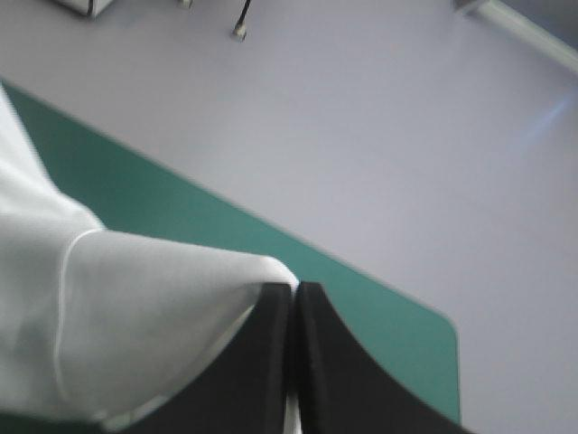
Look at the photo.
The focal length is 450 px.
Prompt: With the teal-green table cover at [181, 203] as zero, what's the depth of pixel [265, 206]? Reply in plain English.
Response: Pixel [265, 206] sits 0.99 meters further back.

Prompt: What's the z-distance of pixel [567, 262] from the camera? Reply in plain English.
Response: I'd say 2.40 meters.

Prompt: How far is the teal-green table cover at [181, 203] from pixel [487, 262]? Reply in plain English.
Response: Roughly 1.79 meters in a straight line.

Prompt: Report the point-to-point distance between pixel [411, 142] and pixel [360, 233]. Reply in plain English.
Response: It's about 0.92 meters.

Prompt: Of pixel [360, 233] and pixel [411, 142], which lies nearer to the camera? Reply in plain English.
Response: Pixel [360, 233], by the look of it.

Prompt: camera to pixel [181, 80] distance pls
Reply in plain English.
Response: About 1.99 meters from the camera.

